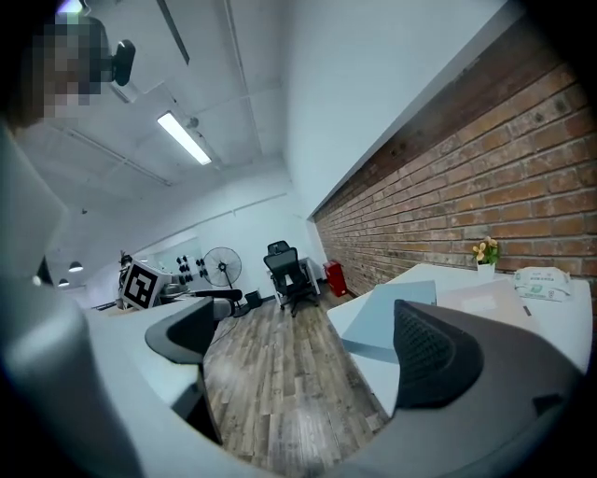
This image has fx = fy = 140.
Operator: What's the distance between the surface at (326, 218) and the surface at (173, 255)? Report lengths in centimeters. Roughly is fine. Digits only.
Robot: 374
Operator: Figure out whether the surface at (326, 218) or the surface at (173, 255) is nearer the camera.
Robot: surface at (326, 218)
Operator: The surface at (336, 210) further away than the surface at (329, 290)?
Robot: No
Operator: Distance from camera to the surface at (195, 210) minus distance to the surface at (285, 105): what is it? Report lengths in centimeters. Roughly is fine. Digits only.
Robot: 140
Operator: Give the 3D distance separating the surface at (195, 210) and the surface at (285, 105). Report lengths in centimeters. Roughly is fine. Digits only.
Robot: 294
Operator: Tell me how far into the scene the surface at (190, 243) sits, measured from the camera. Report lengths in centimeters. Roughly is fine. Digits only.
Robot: 290
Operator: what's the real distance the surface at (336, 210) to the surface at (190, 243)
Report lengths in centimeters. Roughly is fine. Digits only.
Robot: 334
